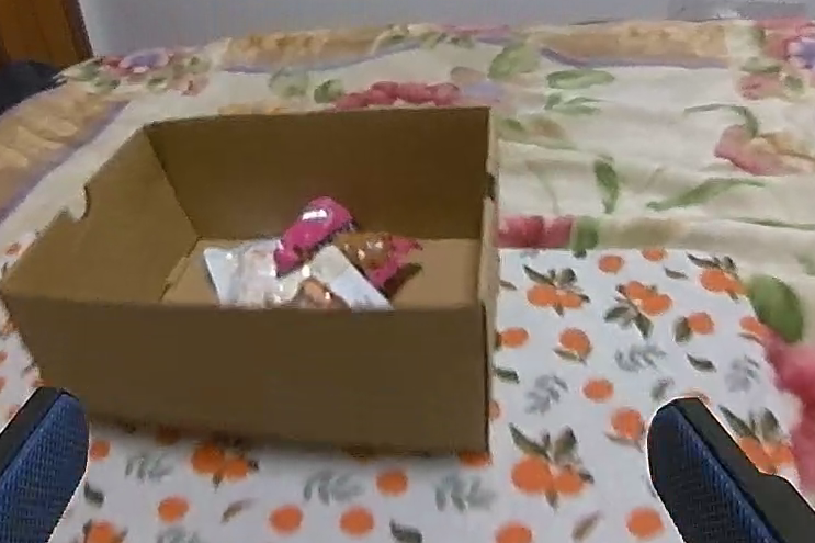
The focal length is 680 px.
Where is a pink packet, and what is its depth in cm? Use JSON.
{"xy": [321, 219], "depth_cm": 57.3}
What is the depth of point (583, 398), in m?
0.415
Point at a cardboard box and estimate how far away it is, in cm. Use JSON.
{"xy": [114, 308], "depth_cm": 36.6}
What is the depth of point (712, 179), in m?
0.650
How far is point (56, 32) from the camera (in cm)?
194.5
